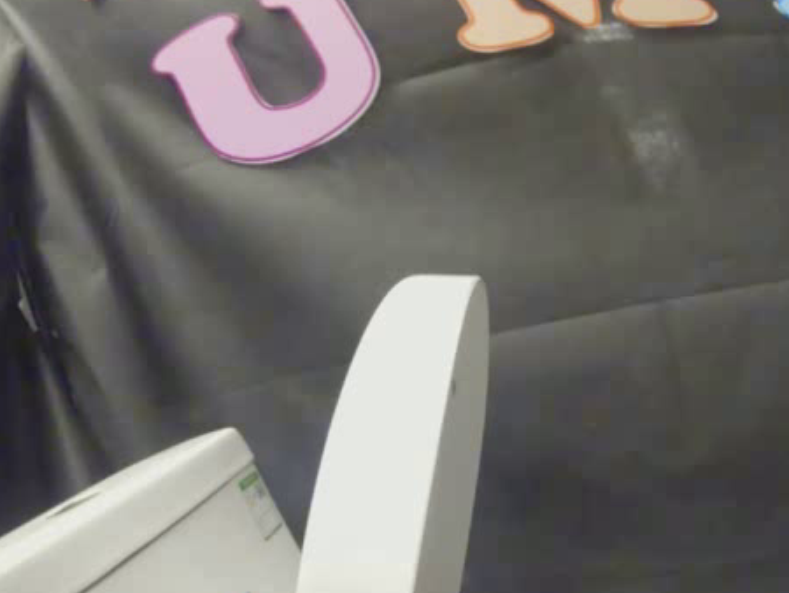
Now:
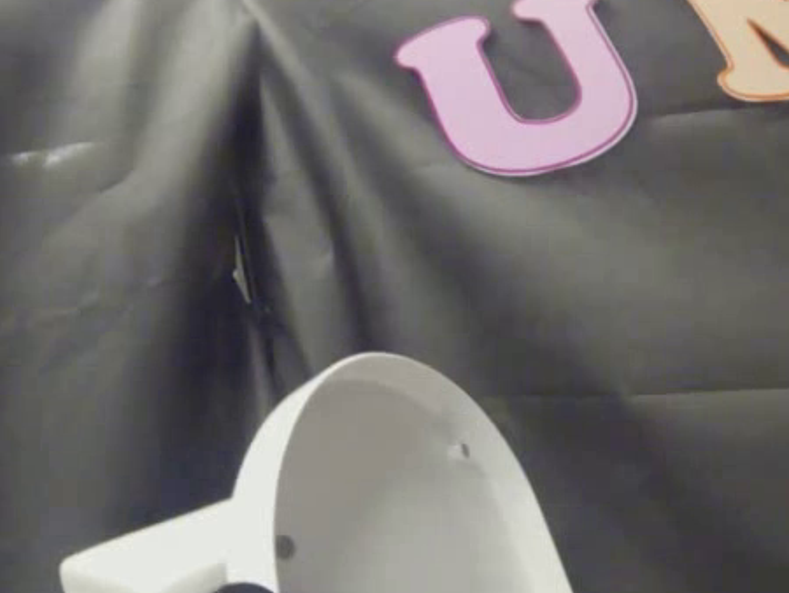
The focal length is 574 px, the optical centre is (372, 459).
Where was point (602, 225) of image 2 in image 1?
[357, 195]
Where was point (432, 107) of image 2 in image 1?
[187, 109]
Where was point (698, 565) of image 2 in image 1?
[514, 506]
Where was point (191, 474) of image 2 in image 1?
[7, 505]
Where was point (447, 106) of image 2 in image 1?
[201, 105]
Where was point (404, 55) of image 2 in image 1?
[159, 61]
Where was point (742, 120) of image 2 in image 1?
[488, 71]
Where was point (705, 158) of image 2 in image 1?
[453, 114]
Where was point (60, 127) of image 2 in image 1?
out of view
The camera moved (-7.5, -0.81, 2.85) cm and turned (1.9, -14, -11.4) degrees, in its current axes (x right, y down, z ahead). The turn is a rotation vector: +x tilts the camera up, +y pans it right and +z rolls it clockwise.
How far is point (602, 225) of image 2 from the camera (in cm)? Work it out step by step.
Match in image 1: (357, 195)
Lens distortion: too large to triangulate
Estimated depth ≈ 61.5 cm
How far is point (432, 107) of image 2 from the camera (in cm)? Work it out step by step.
Match in image 1: (187, 109)
Lens distortion: too large to triangulate
Estimated depth ≈ 70.0 cm
